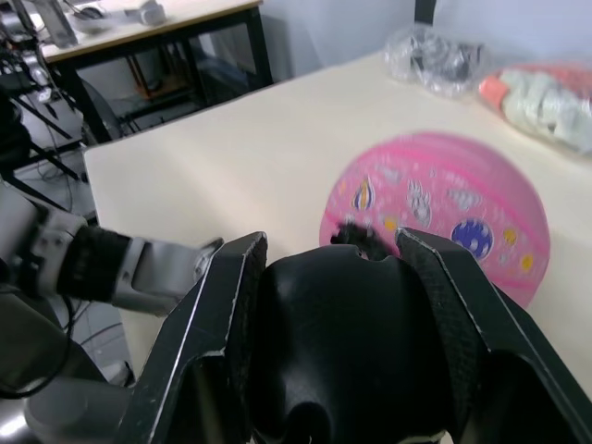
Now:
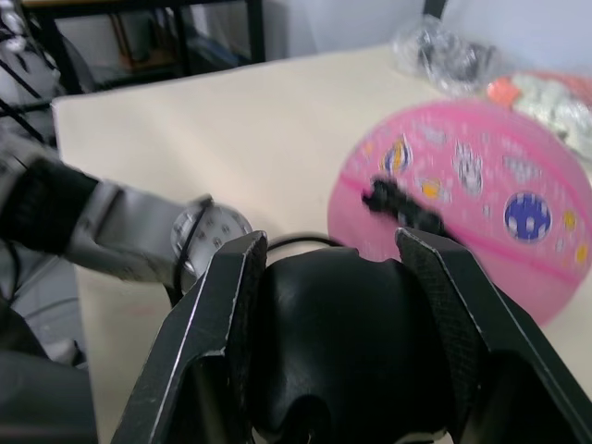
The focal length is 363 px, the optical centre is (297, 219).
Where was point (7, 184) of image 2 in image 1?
[62, 252]
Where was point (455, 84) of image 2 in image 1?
[448, 85]
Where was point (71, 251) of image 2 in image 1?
[115, 297]
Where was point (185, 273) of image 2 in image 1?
hidden
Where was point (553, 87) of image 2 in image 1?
[540, 80]
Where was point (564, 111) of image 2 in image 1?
[550, 105]
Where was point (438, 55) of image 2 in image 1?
[428, 60]
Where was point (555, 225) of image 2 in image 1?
[497, 242]
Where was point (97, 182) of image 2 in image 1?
[129, 239]
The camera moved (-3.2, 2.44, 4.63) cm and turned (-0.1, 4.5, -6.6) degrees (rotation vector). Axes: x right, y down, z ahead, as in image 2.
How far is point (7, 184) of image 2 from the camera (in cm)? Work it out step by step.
Match in image 1: (62, 252)
Lens distortion: too large to triangulate
Estimated depth ~ 21.0 cm
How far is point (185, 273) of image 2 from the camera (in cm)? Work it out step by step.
Match in image 1: hidden, so can't triangulate
Estimated depth ~ 23.7 cm
